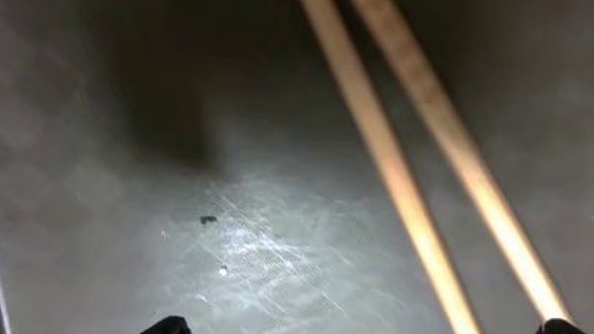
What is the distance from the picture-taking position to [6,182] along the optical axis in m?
0.136

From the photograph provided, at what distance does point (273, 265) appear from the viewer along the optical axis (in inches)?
5.65

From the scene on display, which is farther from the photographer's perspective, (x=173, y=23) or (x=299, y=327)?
(x=299, y=327)

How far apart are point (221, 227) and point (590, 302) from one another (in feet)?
0.416

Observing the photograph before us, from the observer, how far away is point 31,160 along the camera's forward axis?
13.4 cm

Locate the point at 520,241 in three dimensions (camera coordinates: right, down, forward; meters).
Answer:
(0.071, 0.024, 0.142)

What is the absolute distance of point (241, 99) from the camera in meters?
0.130

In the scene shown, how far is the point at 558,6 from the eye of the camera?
12.3cm

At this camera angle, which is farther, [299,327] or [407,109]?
[299,327]

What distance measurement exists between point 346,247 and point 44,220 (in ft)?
0.278

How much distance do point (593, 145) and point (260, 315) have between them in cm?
11.6

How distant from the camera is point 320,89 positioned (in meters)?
0.129

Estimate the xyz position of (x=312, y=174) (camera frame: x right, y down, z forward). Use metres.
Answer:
(0.005, 0.002, 0.136)

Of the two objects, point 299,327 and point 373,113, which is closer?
point 373,113

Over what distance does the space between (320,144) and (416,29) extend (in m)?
0.041

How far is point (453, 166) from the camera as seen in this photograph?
0.441ft

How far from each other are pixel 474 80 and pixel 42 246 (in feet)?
0.427

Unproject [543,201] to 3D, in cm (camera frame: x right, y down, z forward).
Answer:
(7.8, 1.1, 13.9)

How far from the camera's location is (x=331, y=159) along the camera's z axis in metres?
0.135

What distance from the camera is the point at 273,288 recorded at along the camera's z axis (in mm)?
146

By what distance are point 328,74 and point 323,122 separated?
0.043 ft
